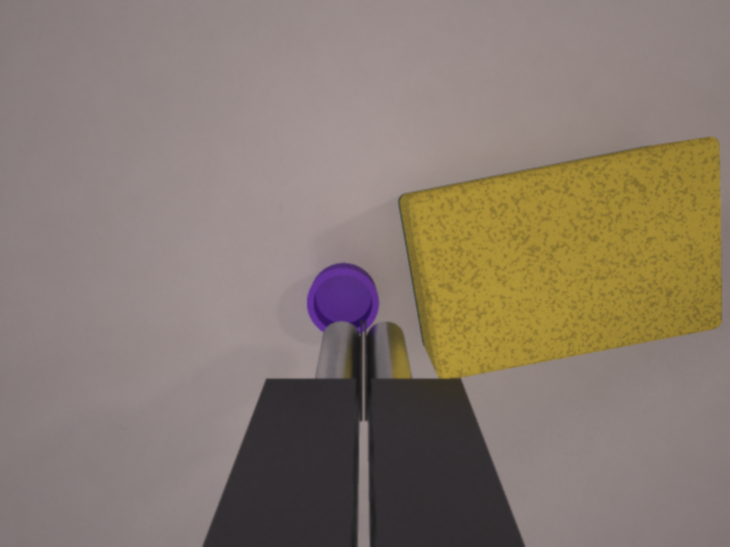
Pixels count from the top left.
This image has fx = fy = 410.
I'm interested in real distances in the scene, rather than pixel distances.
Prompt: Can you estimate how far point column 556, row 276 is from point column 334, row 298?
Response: About 9.1 cm

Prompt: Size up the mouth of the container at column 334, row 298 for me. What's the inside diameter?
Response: About 2.5 cm

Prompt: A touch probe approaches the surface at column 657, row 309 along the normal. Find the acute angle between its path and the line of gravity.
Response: About 0°

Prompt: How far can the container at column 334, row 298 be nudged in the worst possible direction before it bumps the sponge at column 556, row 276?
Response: About 1.6 cm

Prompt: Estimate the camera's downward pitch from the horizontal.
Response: About 78°

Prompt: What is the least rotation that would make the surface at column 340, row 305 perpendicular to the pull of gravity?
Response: About 0°

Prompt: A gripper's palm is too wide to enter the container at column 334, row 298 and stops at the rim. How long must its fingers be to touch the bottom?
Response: About 1.1 cm

